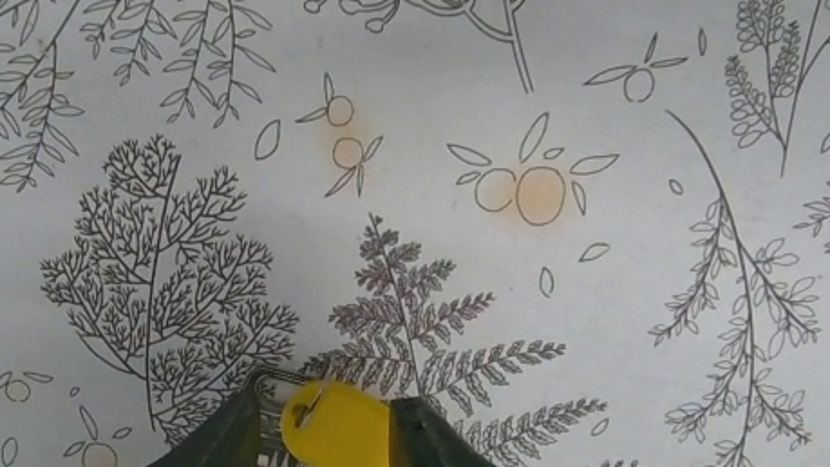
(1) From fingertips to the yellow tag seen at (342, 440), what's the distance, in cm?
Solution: about 1.8 cm
